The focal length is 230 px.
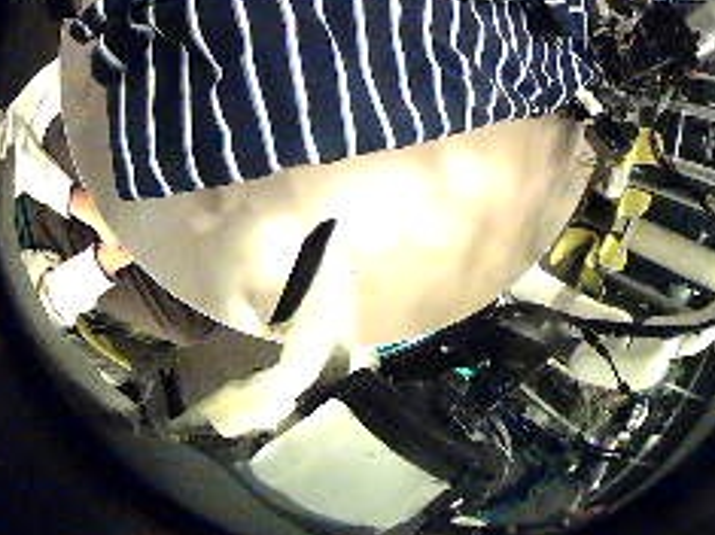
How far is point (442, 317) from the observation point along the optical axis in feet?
1.191

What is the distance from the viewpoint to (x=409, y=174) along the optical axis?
0.188 meters

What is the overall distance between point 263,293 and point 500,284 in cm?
36.7

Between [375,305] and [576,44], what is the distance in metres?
0.400

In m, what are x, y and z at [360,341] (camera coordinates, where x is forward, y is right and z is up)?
(0.324, 0.002, -0.099)

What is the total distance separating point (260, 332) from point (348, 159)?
206 mm

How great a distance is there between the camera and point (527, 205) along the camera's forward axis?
0.283 metres

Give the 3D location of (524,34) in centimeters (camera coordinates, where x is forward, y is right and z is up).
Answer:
(10.6, 17.0, 21.4)

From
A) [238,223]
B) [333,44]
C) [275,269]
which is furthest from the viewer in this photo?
[275,269]

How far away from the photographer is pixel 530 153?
0.734 ft

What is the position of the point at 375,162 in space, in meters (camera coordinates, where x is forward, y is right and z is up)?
(0.172, 0.013, 0.082)

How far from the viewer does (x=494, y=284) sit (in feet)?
1.219

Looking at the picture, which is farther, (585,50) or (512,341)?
(512,341)

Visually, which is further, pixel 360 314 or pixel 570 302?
pixel 570 302

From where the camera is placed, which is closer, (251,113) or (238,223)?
(251,113)

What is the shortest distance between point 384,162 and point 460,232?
13.9 cm

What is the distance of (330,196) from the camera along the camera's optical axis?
180 millimetres

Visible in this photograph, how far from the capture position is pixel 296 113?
0.117m

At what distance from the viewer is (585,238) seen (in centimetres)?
192.9

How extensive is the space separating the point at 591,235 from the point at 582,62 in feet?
9.568

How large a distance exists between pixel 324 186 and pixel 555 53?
0.299m

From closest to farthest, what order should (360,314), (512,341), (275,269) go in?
(275,269) → (360,314) → (512,341)

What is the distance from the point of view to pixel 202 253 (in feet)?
0.599
